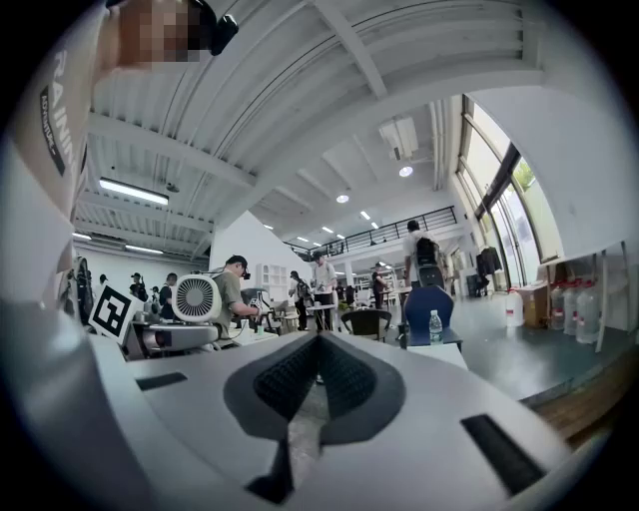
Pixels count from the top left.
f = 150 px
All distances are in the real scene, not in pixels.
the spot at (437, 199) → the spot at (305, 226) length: 7.17 m.
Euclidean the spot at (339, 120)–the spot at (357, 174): 6.04 m.
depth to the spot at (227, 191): 2.20 m.
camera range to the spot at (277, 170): 1.70 m.
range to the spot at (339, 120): 1.19 m.
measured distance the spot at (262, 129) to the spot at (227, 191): 1.31 m.
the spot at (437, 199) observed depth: 5.56 m.
